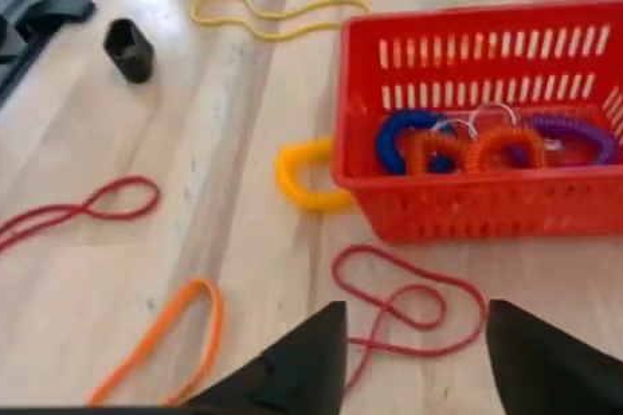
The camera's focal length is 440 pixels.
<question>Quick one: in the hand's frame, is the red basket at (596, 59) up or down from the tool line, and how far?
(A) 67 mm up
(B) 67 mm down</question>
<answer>A</answer>
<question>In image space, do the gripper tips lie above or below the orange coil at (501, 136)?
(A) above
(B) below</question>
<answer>B</answer>
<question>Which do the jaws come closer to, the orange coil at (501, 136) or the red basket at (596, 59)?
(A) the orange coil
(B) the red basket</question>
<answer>A</answer>
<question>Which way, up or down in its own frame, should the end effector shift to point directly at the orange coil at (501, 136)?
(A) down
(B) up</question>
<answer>B</answer>
